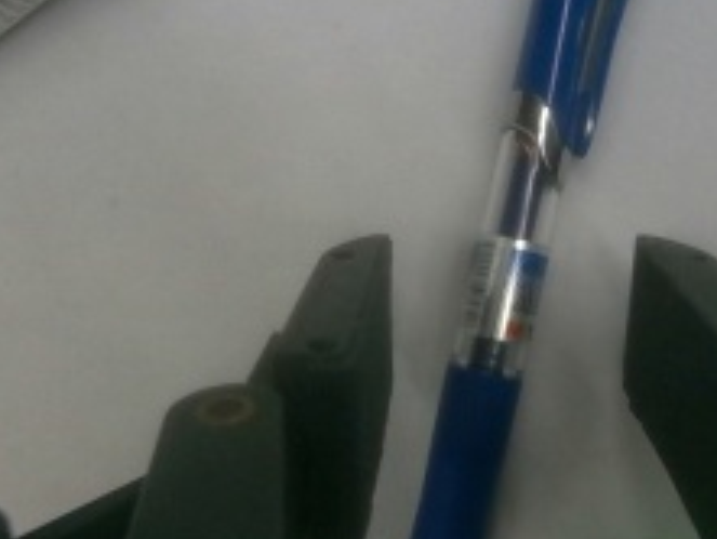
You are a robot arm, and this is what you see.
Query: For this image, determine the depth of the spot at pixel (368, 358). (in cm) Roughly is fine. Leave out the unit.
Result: 8
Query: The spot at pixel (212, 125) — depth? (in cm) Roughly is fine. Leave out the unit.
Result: 12
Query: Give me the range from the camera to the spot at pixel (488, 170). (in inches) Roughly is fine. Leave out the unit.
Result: 5
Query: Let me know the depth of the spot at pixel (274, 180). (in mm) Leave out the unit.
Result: 121
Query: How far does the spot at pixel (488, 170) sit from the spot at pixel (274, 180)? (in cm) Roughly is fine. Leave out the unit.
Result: 4
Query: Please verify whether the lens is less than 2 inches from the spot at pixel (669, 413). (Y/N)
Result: N
